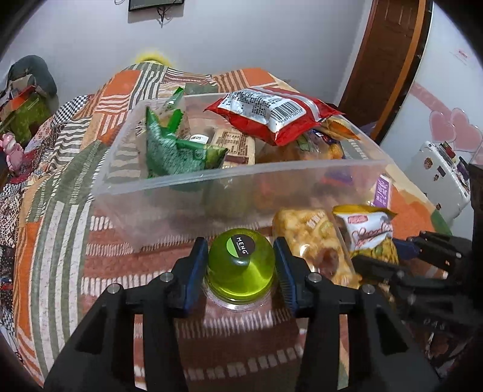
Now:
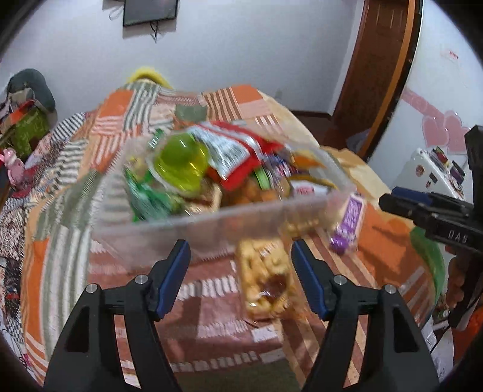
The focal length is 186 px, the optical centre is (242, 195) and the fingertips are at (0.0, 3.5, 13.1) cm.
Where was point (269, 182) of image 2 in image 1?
[309, 146]
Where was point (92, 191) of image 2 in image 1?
[94, 163]
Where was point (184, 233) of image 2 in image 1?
[213, 198]
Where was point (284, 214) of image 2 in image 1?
[325, 180]
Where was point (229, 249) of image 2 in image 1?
[261, 223]
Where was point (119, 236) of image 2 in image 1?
[130, 197]
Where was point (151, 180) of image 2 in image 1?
[177, 130]
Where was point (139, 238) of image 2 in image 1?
[154, 204]
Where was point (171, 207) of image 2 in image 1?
[206, 155]
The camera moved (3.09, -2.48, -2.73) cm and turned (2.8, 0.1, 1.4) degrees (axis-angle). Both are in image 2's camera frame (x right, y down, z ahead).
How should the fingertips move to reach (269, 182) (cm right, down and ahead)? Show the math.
Match in image 1: (309, 146)
Lens distortion: too large to triangulate
Depth ≈ 18.3 cm
Right of the camera = (x - centre x) · depth / focal length = (269 - 242) · 18.3 / 186 = 2.7 cm
Down from the camera = (y - centre y) · depth / focal length = (182 - 195) · 18.3 / 186 = -1.3 cm
Offset = (right, down, depth) - fingertips = (2.7, -1.3, 18.3) - (0.0, 3.5, 13.1) = (2.7, -4.8, 5.2) cm
Would closing now pinch that exact spot? no
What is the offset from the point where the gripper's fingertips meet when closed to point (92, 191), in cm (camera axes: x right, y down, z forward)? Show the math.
Match in image 1: (94, 163)
Lens distortion: too large to triangulate
Depth ≈ 22.9 cm
Right of the camera ≈ -24.3 cm
Down from the camera ≈ -0.5 cm
Offset = (right, down, depth) - fingertips = (-24.3, -0.5, 22.9) - (0.0, 3.5, 13.1) = (-24.3, -4.0, 9.8) cm
Would closing now pinch that exact spot? no
